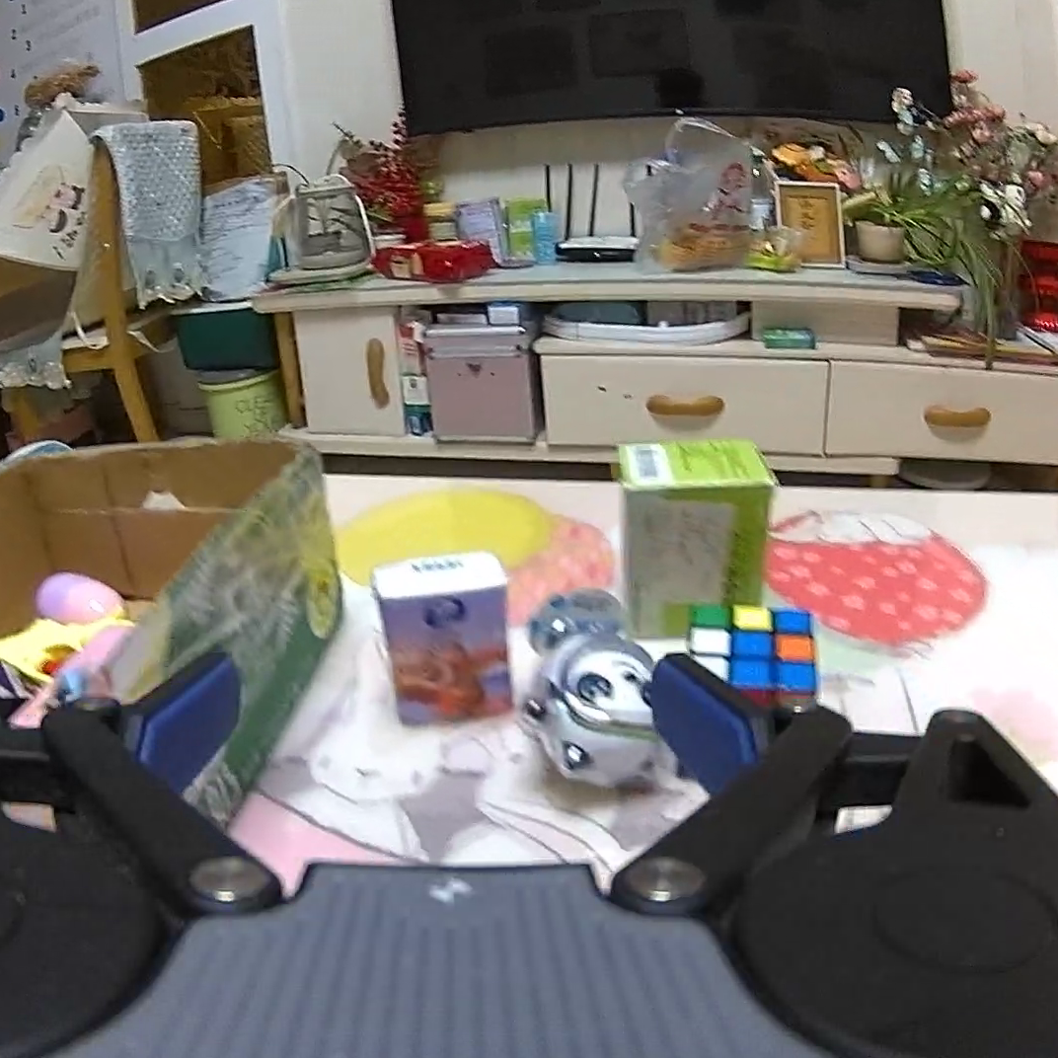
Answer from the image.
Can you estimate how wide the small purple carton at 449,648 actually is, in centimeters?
Roughly 4.7 centimeters.
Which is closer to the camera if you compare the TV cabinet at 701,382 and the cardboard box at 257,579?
The cardboard box.
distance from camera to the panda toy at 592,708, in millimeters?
Roughly 234 millimeters.
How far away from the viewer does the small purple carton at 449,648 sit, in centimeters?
Roughly 26.9 centimeters.
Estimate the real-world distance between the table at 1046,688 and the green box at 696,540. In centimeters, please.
Roughly 18.6 centimeters.
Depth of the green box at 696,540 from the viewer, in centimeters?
Roughly 29.8 centimeters.
